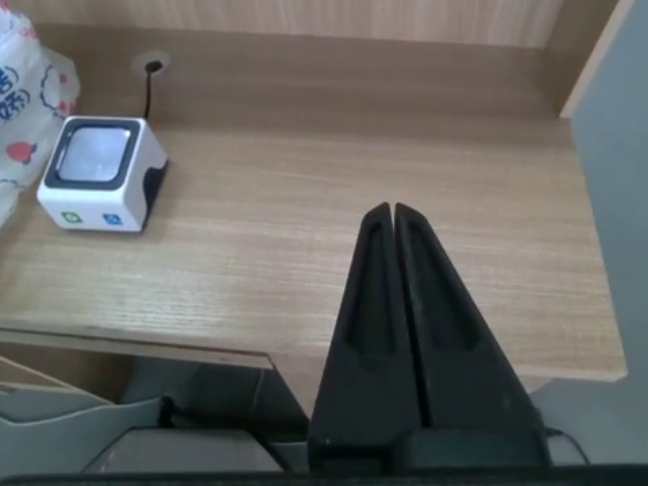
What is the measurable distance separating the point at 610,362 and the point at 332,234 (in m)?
0.295

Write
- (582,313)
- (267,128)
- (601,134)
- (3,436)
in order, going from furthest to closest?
(601,134)
(3,436)
(267,128)
(582,313)

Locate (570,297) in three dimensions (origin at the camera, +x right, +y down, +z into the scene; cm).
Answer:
(24.9, 5.5, 42.7)

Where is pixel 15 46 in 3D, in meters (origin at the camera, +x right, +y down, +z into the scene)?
(-0.323, -0.207, 0.483)

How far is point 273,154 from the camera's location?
0.524 meters

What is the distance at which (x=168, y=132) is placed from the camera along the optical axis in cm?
55.0

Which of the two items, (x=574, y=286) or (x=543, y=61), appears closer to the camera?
(x=574, y=286)

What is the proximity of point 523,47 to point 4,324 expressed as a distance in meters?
0.702

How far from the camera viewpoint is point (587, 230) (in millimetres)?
463

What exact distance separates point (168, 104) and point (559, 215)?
0.494 meters

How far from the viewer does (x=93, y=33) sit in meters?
0.666

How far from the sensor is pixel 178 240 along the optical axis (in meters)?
0.466

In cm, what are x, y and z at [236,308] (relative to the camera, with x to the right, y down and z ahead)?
(-8.1, 6.2, 42.5)

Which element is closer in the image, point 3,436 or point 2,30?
point 2,30

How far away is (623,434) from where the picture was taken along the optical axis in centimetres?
99.7

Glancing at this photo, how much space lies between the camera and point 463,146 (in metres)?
0.523

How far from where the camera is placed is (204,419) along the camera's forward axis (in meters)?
1.015

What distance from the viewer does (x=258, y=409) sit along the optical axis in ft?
3.340

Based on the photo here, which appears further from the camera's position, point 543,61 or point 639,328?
point 639,328

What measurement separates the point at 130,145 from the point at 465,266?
37.1 cm

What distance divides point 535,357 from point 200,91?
50.7cm

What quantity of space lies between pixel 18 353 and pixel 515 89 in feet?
3.024

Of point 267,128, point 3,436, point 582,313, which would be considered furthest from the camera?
point 3,436
